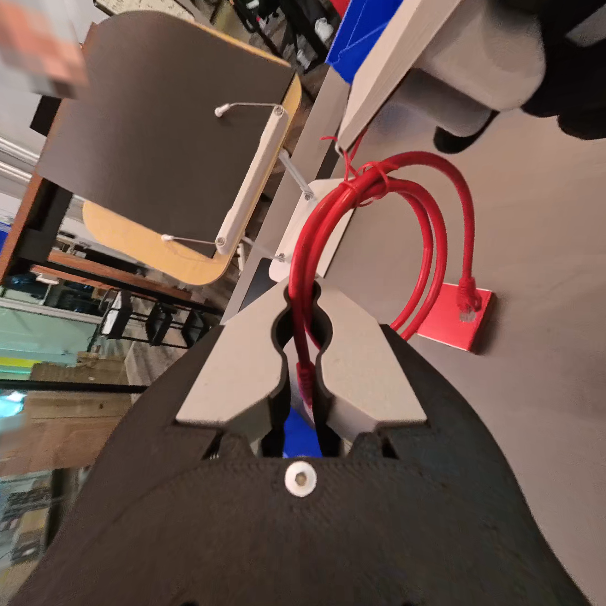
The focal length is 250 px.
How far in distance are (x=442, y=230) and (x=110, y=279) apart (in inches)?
79.39

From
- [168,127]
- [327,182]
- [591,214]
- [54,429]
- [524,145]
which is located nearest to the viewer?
[591,214]

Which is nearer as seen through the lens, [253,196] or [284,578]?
[284,578]

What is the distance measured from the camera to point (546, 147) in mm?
268

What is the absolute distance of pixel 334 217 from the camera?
0.351 feet

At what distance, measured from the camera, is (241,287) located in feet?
2.09

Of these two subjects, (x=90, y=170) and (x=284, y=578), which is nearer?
(x=284, y=578)

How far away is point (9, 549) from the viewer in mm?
3263

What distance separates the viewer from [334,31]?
2152mm

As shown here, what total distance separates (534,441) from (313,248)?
0.26 meters

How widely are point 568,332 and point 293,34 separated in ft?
10.96

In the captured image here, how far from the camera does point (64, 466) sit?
2.55 m

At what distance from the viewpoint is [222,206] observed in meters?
0.36

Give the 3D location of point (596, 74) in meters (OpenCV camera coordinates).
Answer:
(0.118, -0.091, 0.102)

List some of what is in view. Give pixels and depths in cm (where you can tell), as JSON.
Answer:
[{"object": "red ethernet cord", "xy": [436, 229]}, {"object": "small red card", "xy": [436, 331], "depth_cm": 27.2}, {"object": "grey desk", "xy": [524, 229], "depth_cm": 26.2}]

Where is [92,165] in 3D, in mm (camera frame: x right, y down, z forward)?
(-320, -210, 388)

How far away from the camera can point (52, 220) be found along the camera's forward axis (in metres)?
1.21

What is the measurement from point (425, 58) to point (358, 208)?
1.147 feet
